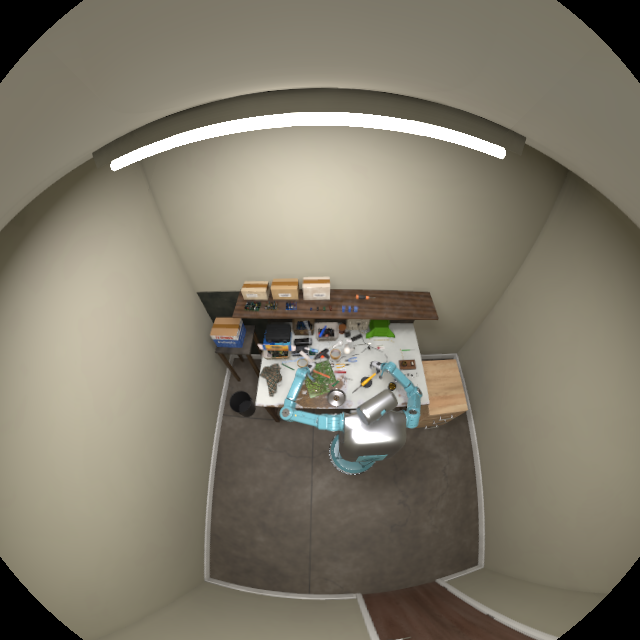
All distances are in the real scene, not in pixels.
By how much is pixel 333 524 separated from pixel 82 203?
303.9cm

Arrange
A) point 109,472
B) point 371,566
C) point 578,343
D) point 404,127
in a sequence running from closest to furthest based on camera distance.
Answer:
point 404,127 → point 109,472 → point 578,343 → point 371,566

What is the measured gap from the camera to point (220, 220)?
4.582 ft

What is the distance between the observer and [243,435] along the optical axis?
2.30 meters

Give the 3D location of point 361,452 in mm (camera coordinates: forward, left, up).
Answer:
(1183, -231, -738)

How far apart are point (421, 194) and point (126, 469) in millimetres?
2426

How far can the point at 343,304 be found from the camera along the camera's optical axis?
1.81m

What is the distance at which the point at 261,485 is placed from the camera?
1.97 metres

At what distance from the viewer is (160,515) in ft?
3.39

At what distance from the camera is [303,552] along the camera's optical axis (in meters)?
1.54

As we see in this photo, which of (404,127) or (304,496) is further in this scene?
(304,496)

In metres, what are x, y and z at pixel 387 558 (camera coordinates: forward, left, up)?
(1.452, -0.664, -2.345)

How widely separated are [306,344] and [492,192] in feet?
6.16

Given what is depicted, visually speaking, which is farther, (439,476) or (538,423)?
(439,476)

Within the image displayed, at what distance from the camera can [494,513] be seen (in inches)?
54.37

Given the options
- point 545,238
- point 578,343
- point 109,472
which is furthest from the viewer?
point 545,238

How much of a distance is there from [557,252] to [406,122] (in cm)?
182.0

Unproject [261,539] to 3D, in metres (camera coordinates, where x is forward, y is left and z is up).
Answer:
(1.606, 0.575, -2.156)

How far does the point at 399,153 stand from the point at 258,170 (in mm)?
789

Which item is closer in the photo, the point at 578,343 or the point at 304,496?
the point at 578,343

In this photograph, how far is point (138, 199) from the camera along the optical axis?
1051 mm

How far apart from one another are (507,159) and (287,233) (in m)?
1.54

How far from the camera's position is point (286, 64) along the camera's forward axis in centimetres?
6.7
